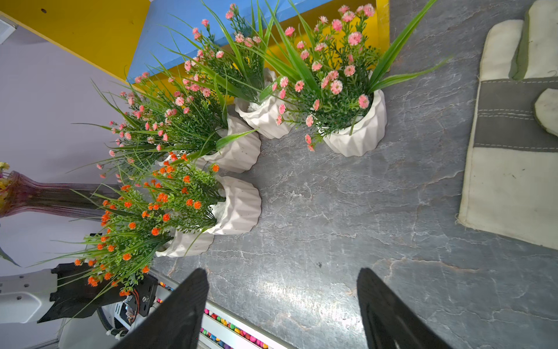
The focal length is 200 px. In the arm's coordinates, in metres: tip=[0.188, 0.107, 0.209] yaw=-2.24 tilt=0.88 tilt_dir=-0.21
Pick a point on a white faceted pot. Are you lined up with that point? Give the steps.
White faceted pot: at (237, 213)
Going straight down, the gripper lands at: (351, 251)
Gap right in the image: about -0.150 m
Gap up in the image: about 0.047 m
Image right, in the arm's axes = (cos(yaw), sin(yaw)) = (cos(-2.24), sin(-2.24)) = (-0.620, -0.784)
Image up, in the arm's axes = (-sin(yaw), cos(yaw)) = (0.784, -0.620)
Move = gap right * image right + gap up * image up = -0.150 * (-0.620, -0.784) + 0.047 * (0.784, -0.620) = (0.130, 0.088) m
Goal = tip + move = (0.188, 0.107) + (0.130, 0.088) = (0.318, 0.195) m
Distance to move = sqrt(0.130^2 + 0.088^2) = 0.157 m
Lined up (within 0.02 m)? 0.157 >= 0.02, so no
